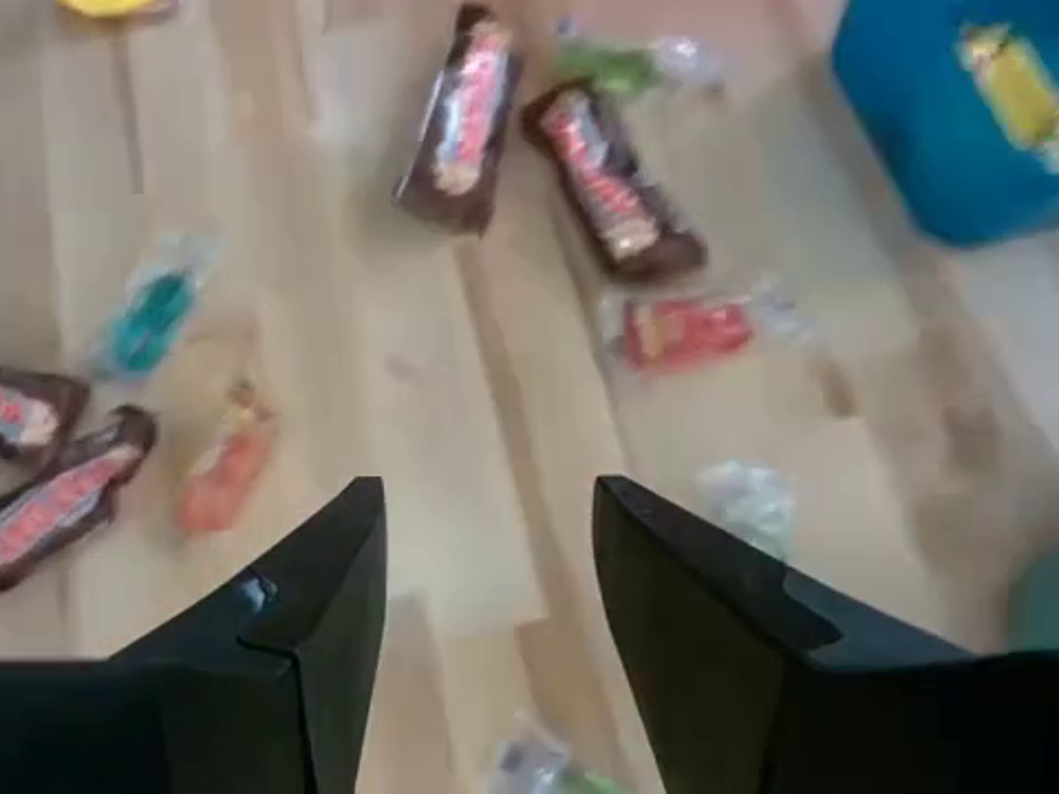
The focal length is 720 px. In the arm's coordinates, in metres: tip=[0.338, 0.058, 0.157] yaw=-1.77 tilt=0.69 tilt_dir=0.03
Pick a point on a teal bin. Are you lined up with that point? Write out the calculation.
Teal bin: at (985, 195)
Where the gripper would land if lowered straight down: (551, 577)
Gap right in the image ≈ 0.152 m
Gap up in the image ≈ 0.122 m
Image right, in the arm's axes = (cos(yaw), sin(yaw)) = (cos(-1.77), sin(-1.77)) = (-0.198, -0.980)
Image up, in the arm's axes = (-sin(yaw), cos(yaw)) = (0.980, -0.198)
Move = gap right × image right + gap up × image up = 0.152 × (-0.198, -0.980) + 0.122 × (0.980, -0.198) = (0.089, -0.173) m
New position = tip + move = (0.338, 0.058) + (0.089, -0.173) = (0.427, -0.115) m
Length of the move = √(0.089² + (-0.173)²) = 0.195 m
Lined up (within 0.02 m)? 0.195 ≥ 0.02, so no
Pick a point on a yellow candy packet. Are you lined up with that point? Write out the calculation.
Yellow candy packet: at (1057, 129)
Where the gripper would land if lowered straight down: (551, 577)
Gap right in the image ≈ 0.192 m
Gap up in the image ≈ 0.157 m
Image right, in the arm's axes = (cos(yaw), sin(yaw)) = (cos(-1.77), sin(-1.77)) = (-0.198, -0.980)
Image up, in the arm's axes = (-sin(yaw), cos(yaw)) = (0.980, -0.198)
Move = gap right × image right + gap up × image up = 0.192 × (-0.198, -0.980) + 0.157 × (0.980, -0.198) = (0.116, -0.219) m
New position = tip + move = (0.338, 0.058) + (0.116, -0.219) = (0.454, -0.161) m
Length of the move = √(0.116² + (-0.219)²) = 0.248 m
Lined up (within 0.02 m)? 0.248 ≥ 0.02, so no
